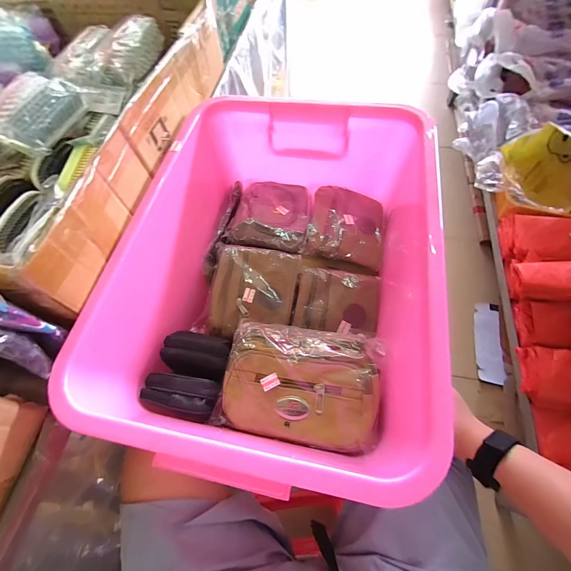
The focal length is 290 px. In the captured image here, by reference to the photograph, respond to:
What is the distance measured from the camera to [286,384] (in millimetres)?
405

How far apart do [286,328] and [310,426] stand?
138 mm

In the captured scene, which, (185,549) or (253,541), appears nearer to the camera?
(185,549)

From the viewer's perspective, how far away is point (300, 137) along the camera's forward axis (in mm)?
542

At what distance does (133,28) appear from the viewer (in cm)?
53.3

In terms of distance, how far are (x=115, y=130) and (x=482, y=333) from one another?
1238 millimetres

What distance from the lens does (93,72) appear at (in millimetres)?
518

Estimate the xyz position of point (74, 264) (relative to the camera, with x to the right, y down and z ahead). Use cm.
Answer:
(-23.6, -2.4, 32.7)

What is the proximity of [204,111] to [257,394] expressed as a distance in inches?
18.23

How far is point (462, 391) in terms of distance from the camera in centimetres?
106.1

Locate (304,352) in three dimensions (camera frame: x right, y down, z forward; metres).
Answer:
(0.026, 0.093, 0.408)

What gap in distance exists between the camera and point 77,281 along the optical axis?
0.335 m

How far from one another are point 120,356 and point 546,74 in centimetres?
181.6

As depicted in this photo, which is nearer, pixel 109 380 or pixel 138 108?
pixel 109 380

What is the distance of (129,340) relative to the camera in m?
0.394

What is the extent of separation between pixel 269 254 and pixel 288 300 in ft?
0.298

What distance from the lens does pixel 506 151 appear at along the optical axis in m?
1.023

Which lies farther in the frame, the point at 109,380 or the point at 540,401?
the point at 540,401

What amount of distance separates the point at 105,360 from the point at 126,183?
0.236 meters

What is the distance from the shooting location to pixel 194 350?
0.418m

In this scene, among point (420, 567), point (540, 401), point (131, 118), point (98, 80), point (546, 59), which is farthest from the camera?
point (546, 59)

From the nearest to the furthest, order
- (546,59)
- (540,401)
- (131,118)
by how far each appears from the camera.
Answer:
(131,118)
(540,401)
(546,59)

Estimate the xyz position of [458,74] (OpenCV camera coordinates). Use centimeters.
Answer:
(91.2, -110.9, 153.9)
